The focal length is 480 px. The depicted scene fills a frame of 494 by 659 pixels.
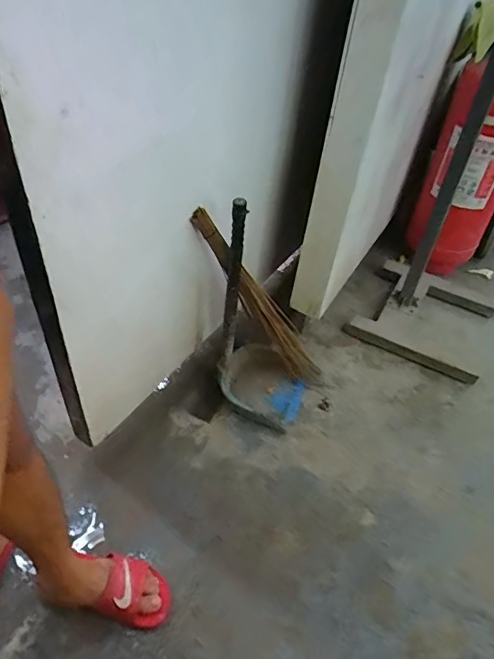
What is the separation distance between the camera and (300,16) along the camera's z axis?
105.2 cm

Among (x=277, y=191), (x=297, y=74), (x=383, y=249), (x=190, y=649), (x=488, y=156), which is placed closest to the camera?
(x=190, y=649)

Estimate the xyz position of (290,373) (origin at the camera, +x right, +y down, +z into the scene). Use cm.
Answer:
(12.2, 12.4, 135.0)

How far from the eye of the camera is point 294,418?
1.265 m

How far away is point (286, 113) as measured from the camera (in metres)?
1.169

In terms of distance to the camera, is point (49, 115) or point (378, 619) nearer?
point (378, 619)

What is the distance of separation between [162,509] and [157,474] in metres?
0.087

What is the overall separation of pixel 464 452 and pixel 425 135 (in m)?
1.434

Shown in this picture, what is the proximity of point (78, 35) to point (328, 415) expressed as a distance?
113.5 cm

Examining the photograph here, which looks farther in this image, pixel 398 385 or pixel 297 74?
pixel 398 385

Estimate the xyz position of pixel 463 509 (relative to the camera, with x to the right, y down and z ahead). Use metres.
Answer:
(0.513, 0.427, 1.129)

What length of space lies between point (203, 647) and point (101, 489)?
39.0 centimetres

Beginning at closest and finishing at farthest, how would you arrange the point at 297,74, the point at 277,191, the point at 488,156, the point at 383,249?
the point at 297,74
the point at 277,191
the point at 488,156
the point at 383,249

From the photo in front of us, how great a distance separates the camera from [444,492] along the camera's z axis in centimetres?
115.4

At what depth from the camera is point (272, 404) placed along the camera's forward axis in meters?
1.287

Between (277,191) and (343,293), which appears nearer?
(277,191)

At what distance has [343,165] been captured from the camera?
115.2 cm

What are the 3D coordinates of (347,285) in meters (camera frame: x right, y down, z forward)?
(0.371, -0.164, 1.760)

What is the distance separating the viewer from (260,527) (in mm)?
1084

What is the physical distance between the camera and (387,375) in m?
1.379

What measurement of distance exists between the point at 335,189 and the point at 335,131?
145 millimetres

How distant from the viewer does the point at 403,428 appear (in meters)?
1.266

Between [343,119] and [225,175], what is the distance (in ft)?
1.014
